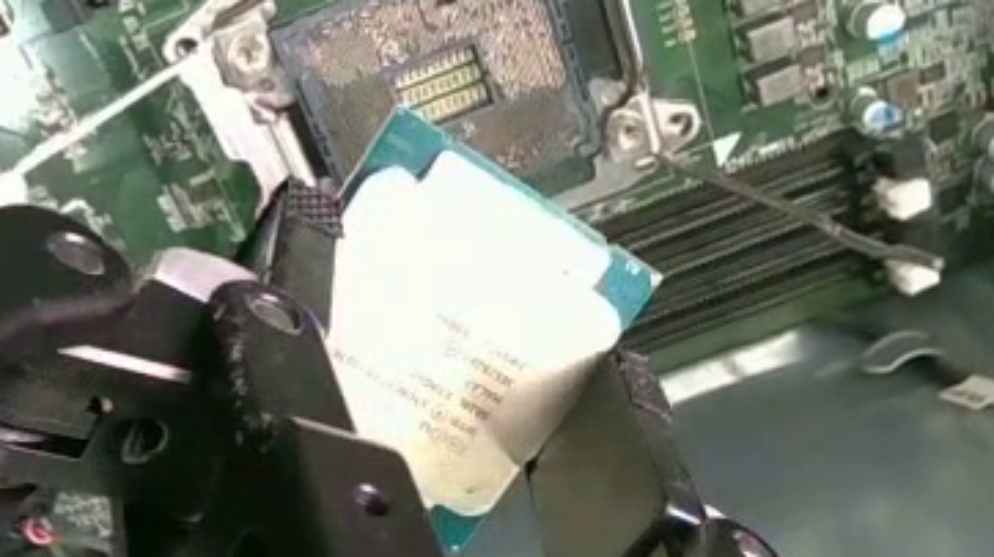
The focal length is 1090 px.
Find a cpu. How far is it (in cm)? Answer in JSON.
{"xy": [459, 325], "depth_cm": 15.3}
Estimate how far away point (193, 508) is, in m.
0.11
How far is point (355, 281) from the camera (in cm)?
14.9
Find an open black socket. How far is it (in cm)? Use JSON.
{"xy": [440, 78], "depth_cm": 23.3}
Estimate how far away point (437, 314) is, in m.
0.15
